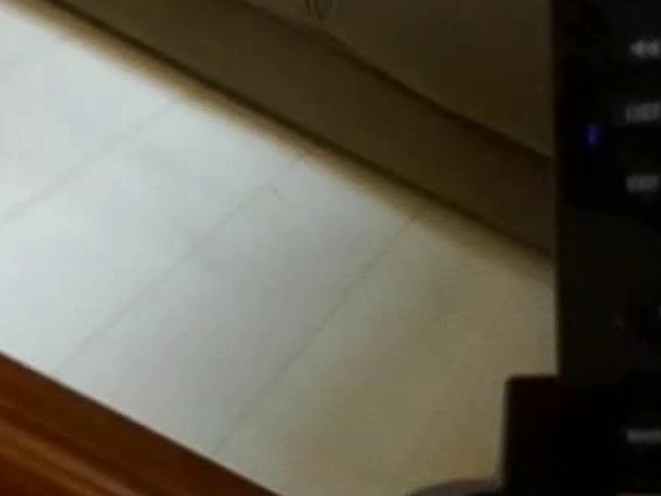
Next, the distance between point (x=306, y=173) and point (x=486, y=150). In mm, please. 114 mm
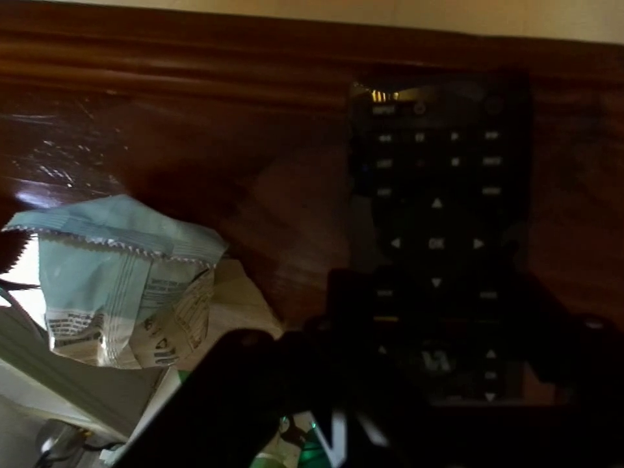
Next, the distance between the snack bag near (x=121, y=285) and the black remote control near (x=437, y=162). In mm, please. 142 mm
